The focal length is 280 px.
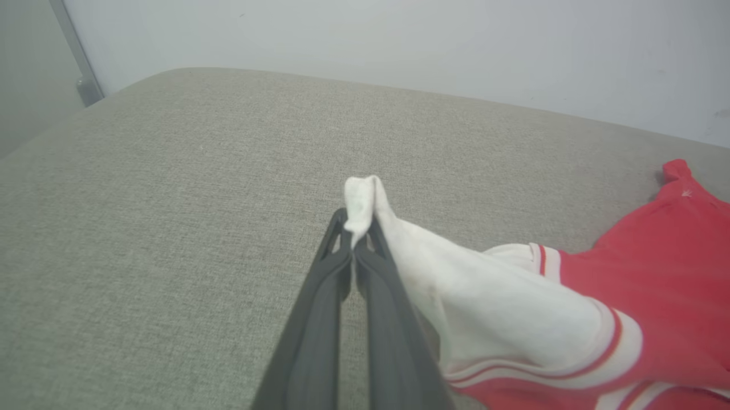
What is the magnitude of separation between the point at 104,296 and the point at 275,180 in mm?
128

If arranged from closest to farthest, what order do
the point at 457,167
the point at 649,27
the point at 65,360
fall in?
the point at 65,360 < the point at 457,167 < the point at 649,27

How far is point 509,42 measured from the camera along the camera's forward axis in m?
0.532

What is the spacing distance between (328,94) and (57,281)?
0.322m

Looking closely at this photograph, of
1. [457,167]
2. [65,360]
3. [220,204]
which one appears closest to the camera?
[65,360]

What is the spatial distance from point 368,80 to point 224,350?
1.891 feet

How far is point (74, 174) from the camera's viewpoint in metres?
0.218

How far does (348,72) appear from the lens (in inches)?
23.53

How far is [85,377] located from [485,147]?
34.8 cm

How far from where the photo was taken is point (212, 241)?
0.182 metres

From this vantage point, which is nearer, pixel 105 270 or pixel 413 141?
pixel 105 270

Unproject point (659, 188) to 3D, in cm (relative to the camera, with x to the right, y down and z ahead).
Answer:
(31.3, -0.8, 27.9)

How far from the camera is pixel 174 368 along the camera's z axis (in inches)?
5.23

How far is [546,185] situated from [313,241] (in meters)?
0.222

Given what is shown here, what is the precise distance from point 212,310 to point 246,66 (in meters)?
0.605

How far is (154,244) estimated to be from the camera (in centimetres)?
17.6

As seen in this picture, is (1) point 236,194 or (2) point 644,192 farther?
(2) point 644,192

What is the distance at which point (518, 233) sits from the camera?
0.213 m

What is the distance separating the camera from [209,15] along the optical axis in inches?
21.67

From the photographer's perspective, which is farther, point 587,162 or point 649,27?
point 649,27

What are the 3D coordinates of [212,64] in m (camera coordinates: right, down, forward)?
(-0.342, -0.298, 0.615)

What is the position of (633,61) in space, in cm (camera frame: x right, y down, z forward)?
(54.1, -27.1, 52.7)

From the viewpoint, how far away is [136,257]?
6.65 inches
